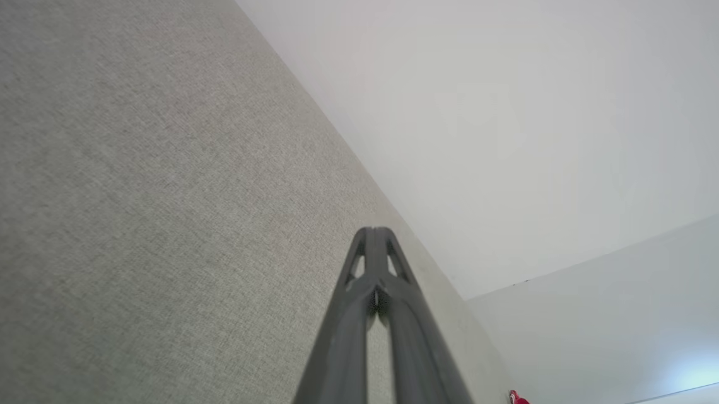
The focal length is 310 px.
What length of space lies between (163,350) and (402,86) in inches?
20.48

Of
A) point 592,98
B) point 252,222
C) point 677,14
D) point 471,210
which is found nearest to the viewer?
point 252,222

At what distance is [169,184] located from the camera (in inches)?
7.05

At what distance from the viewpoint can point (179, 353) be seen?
0.496 feet

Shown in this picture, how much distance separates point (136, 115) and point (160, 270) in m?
0.094

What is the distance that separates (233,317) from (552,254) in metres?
0.799

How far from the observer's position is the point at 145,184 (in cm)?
16.8

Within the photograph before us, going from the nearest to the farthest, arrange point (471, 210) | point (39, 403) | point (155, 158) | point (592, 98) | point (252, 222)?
point (39, 403) < point (155, 158) < point (252, 222) < point (592, 98) < point (471, 210)

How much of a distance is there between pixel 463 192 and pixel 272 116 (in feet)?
1.591

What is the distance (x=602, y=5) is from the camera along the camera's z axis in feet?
1.379

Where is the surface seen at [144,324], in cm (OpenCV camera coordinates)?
(-9.8, 5.6, 14.4)

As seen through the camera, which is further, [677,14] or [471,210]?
[471,210]

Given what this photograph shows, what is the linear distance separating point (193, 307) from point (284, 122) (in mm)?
202

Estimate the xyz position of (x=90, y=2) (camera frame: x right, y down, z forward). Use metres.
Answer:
(-0.177, -0.131, 0.194)

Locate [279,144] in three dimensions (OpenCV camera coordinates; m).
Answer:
(-0.075, -0.053, 0.284)

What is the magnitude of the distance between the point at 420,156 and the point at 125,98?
0.520 m

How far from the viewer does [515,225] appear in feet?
2.320

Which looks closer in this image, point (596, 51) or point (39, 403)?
point (39, 403)

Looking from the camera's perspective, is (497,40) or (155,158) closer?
(155,158)

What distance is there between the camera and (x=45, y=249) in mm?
125

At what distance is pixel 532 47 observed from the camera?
47.6 centimetres

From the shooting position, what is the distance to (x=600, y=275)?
74.8cm

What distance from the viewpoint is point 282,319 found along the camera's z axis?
0.667 feet
